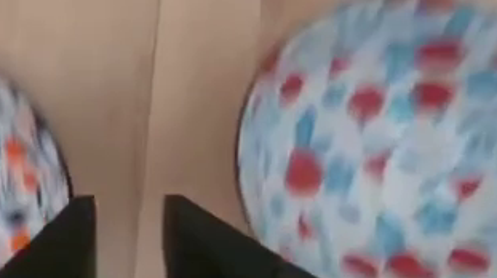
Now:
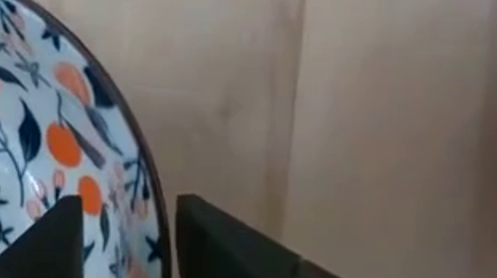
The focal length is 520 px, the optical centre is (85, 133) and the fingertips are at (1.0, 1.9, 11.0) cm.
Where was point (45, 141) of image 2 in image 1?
[2, 147]
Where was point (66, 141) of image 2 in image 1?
[16, 147]
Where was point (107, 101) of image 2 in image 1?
[42, 126]
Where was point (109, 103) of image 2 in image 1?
[43, 127]
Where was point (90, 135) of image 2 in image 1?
[30, 147]
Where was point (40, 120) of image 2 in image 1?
[0, 134]
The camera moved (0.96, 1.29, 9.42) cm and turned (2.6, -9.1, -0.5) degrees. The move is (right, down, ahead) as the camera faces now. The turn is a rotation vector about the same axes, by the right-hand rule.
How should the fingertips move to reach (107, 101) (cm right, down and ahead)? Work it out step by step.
Match in image 1: (42, 126)
Lens distortion: small
With the camera's turn undone = (42, 126) rotated by (-2.6, 9.1, 0.5) degrees = (125, 150)
Parallax in y = 150 - 101 = 49 px
Pixels from centre = 150 - 133 = 17 px
Depth = (focal length * move down - pixels from centre * move ahead) / parallax = (520 * 1.29 - 17 * 9.42) / 49 = (670.8 - 160.14) / 49 = 510.66 / 49 = 10.4 cm
Right of the camera = (x - centre x) * depth / focal length = (107 - 85) * 10.4 / 520 = 0.4 cm
Down from the camera = (y - centre y) * depth / focal length = (101 - 133) * 10.4 / 520 = -0.6 cm
From the fingertips = (right, down, depth) - fingertips = (0.4, -0.6, 10.4) - (1.0, 1.9, 11.0) = (-0.6, -2.5, -0.6) cm
Is that point where the fingertips would close? no
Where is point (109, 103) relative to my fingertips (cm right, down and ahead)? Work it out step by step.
Match in image 1: (43, 127)
Lens distortion: small
With the camera's turn undone = (43, 127) rotated by (-2.6, 9.1, 0.5) degrees = (126, 151)
Parallax in y = 151 - 103 = 48 px
Pixels from centre = 151 - 133 = 18 px
Depth = (focal length * move down - pixels from centre * move ahead) / parallax = (520 * 1.29 - 18 * 9.42) / 48 = (670.8 - 169.56) / 48 = 501.24 / 48 = 10.4 cm
Right of the camera = (x - centre x) * depth / focal length = (109 - 85) * 10.4 / 520 = 0.5 cm
Down from the camera = (y - centre y) * depth / focal length = (103 - 133) * 10.4 / 520 = -0.6 cm
From the fingertips = (right, down, depth) - fingertips = (0.5, -0.6, 10.4) - (1.0, 1.9, 11.0) = (-0.5, -2.5, -0.6) cm
Is that point where the fingertips would close? no
